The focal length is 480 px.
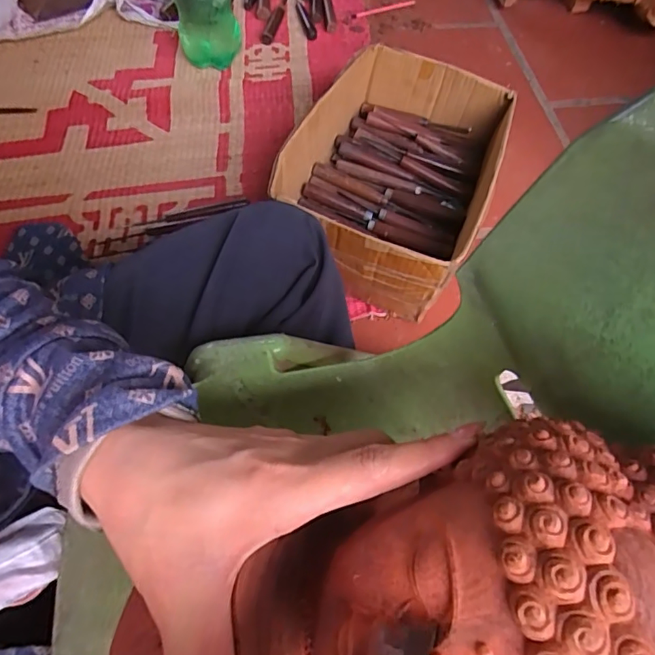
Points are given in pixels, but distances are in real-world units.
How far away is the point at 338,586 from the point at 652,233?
7.02 inches

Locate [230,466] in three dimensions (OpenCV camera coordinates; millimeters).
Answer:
(-38, 53, 199)

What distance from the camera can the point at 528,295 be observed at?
0.827 ft

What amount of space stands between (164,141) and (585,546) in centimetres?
79.0

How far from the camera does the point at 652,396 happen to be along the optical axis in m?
0.205

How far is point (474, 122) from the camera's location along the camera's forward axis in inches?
27.14

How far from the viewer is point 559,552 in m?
0.140

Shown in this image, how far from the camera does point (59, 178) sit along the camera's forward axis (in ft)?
2.360

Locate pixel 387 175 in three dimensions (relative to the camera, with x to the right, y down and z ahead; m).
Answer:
(0.089, -0.224, 0.683)

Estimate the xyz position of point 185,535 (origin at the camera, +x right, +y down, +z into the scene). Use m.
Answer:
(-0.052, 0.075, 0.190)

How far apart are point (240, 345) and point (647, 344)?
25.1 centimetres

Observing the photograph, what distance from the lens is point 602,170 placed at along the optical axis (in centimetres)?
18.9

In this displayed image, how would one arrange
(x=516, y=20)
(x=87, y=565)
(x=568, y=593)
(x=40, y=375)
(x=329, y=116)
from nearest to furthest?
(x=568, y=593) < (x=40, y=375) < (x=87, y=565) < (x=329, y=116) < (x=516, y=20)

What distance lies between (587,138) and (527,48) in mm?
1030

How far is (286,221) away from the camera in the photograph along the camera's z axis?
43.9 centimetres

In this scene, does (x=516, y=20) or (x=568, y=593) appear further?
(x=516, y=20)

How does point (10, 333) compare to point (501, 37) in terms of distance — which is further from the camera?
point (501, 37)

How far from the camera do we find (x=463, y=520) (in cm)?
16.5

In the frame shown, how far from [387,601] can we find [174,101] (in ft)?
2.682

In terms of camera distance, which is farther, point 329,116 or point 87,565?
point 329,116

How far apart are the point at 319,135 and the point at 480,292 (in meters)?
0.443

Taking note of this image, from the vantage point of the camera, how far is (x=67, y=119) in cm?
76.0

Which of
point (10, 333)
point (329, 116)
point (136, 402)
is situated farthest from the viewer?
point (329, 116)
